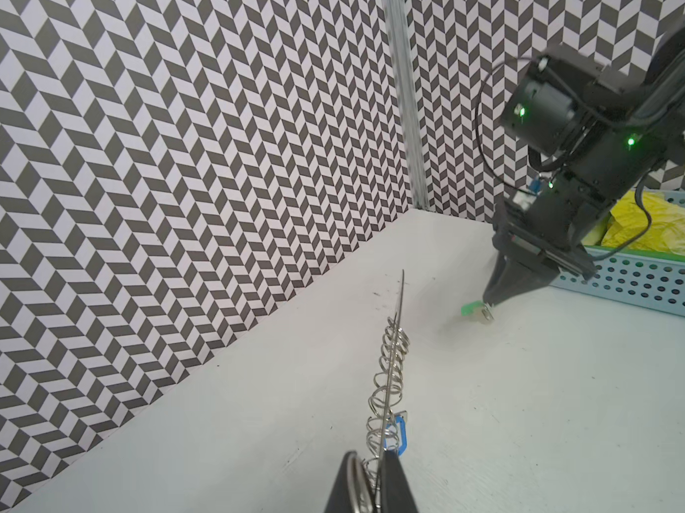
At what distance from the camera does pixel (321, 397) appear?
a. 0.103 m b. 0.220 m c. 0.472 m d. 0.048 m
c. 0.472 m

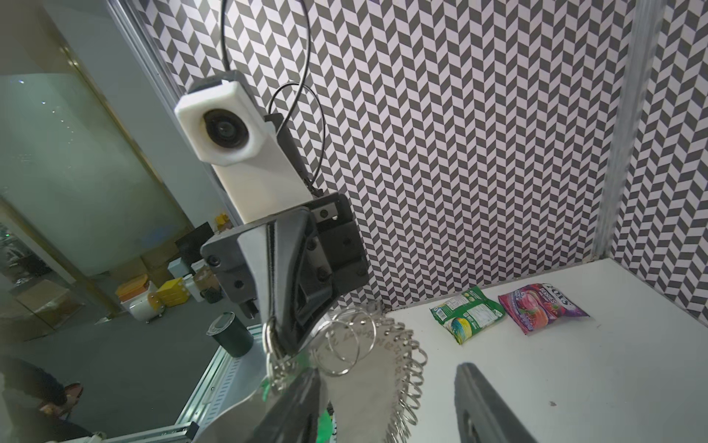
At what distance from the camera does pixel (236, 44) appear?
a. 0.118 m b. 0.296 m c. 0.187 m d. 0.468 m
d. 0.468 m

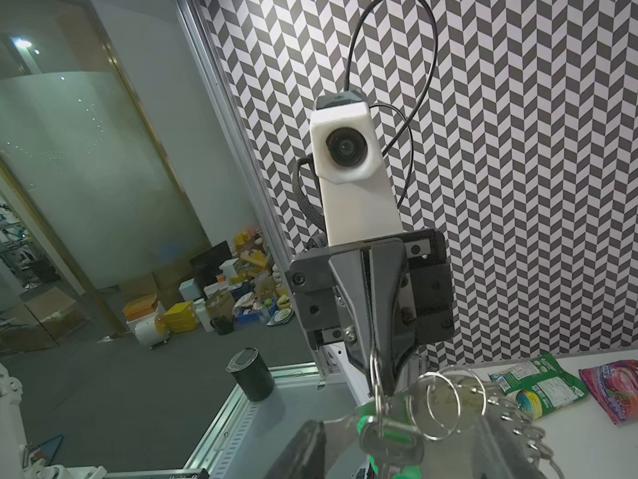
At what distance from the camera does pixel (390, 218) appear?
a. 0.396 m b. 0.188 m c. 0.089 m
b. 0.188 m

